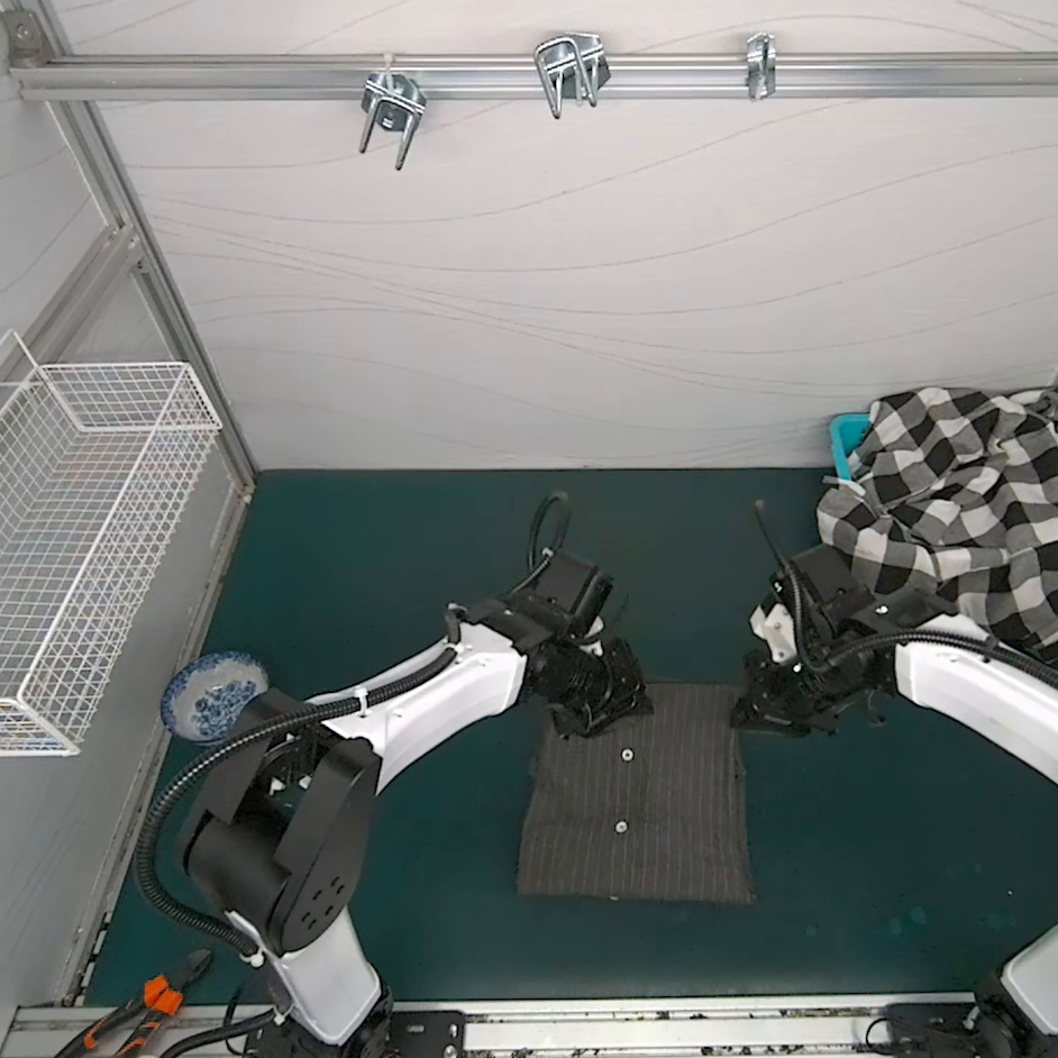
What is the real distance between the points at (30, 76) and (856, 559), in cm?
101.9
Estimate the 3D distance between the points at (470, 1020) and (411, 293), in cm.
82.6
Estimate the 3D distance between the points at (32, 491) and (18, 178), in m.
0.309
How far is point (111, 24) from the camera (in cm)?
81.8
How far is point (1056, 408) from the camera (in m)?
1.122
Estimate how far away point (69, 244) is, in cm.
87.1
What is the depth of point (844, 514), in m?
1.053
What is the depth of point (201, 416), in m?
0.802
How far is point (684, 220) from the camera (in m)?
0.972
